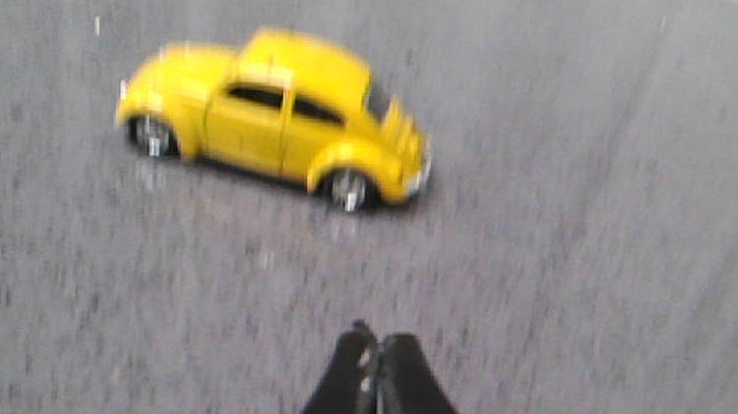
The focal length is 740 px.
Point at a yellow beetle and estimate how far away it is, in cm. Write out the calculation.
Pixel: (288, 107)
Edges: (139, 70), (428, 151)
Span in pixels = sqrt((428 - 139)^2 + (151 - 70)^2) = 300 px
Actual span ≈ 10.5 cm
Distance from the camera = focal length * actual span / span in pixels = 740 * 10.5 / 300 = 25.9 cm
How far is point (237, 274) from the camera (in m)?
0.21
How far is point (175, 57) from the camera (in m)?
0.26
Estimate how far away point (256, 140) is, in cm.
24.7
